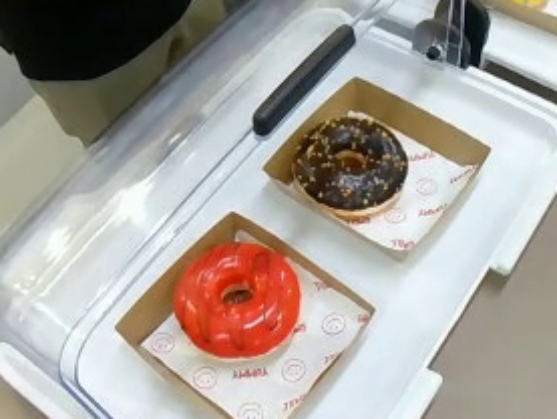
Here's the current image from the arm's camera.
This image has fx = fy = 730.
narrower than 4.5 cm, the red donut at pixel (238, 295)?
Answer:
No.
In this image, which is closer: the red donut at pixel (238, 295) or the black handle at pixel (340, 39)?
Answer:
black handle
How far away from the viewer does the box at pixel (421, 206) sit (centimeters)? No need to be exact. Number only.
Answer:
59
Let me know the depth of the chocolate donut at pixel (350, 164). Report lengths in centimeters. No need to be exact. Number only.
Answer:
59
